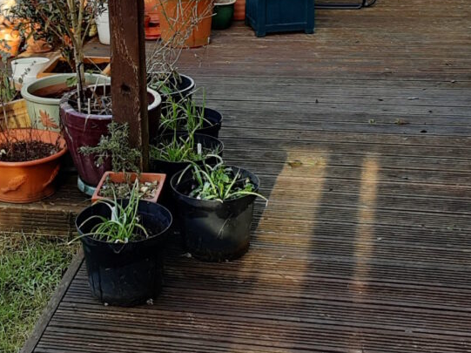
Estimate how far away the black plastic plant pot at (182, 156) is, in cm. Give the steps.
Edge pixels: (151, 169), (220, 141)
Physical span ≈ 26.8 cm
Apparent span = sqrt((220 - 151)^2 + (169 - 141)^2) = 74 px
Focal length ≈ 820 px
Distance = focal length * physical span / apparent span = 820 * 26.8 / 74 = 297.0 cm
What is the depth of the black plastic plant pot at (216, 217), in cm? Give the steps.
Edge pixels: (230, 165), (230, 261)
Physical span ≈ 30.6 cm
Apparent span = 261 - 165 = 96 px
Distance = focal length * physical span / apparent span = 820 * 30.6 / 96 = 261.4 cm
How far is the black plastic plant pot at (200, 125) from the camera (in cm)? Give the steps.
Edge pixels: (162, 119), (222, 123)
Physical span ≈ 23.6 cm
Apparent span = sqrt((222 - 162)^2 + (123 - 119)^2) = 60 px
Distance = focal length * physical span / apparent span = 820 * 23.6 / 60 = 322.5 cm
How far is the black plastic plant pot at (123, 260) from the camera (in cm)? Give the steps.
Edge pixels: (114, 203), (114, 306)
Physical span ≈ 30.1 cm
Apparent span = 306 - 203 = 103 px
Distance = focal length * physical span / apparent span = 820 * 30.1 / 103 = 239.6 cm
